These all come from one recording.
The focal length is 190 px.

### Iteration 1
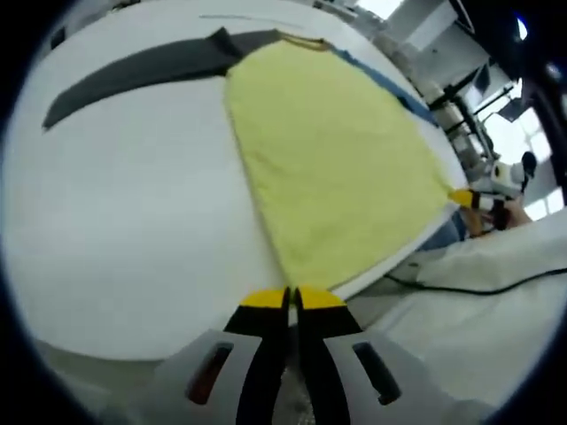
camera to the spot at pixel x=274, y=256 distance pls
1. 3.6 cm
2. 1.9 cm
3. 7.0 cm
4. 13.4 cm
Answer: 4

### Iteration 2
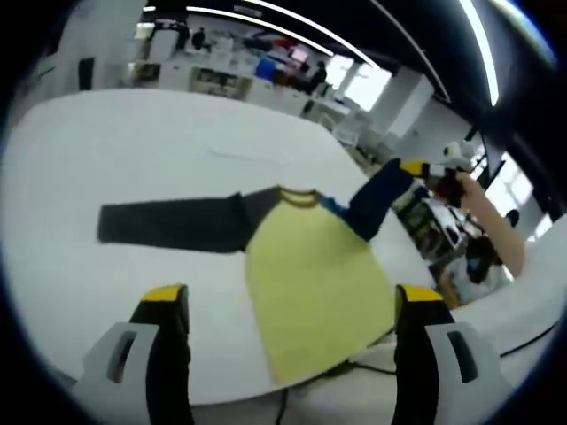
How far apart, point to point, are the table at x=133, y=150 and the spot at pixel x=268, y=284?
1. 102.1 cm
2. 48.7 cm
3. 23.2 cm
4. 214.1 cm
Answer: 2
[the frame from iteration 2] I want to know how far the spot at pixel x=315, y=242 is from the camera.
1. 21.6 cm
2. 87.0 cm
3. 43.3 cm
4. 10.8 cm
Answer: 3
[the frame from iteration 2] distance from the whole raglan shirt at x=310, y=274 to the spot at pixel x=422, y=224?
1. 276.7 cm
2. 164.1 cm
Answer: 2
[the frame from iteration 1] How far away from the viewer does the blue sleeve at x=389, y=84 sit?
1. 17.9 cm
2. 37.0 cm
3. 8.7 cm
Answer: 2
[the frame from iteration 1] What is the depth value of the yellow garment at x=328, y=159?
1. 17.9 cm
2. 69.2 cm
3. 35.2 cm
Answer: 1
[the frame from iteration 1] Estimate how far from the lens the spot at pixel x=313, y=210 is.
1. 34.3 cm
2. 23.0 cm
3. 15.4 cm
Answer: 3
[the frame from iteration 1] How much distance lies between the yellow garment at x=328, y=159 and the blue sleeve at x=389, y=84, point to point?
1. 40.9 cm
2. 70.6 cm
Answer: 1
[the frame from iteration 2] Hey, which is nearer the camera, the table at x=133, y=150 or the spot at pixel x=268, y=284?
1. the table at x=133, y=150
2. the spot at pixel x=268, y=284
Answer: 2
